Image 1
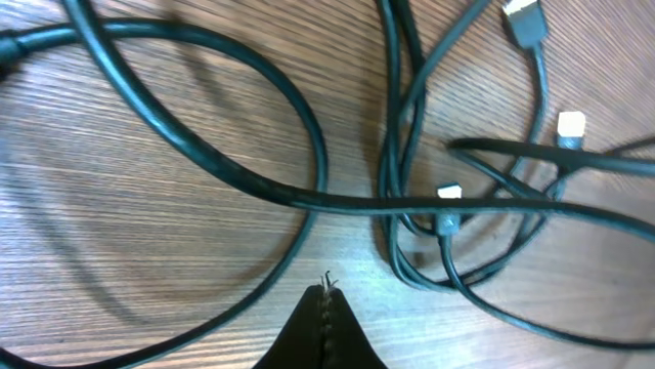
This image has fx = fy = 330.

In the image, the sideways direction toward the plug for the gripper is right.
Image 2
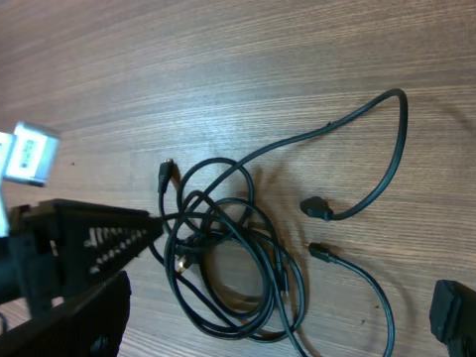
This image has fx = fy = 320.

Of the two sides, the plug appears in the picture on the right.
